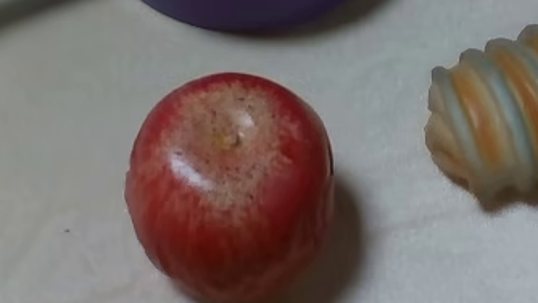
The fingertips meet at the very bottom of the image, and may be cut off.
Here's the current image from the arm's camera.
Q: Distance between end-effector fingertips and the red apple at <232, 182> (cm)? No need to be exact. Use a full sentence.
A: The red apple at <232, 182> is located 19 cm from the end effector's fingertips.
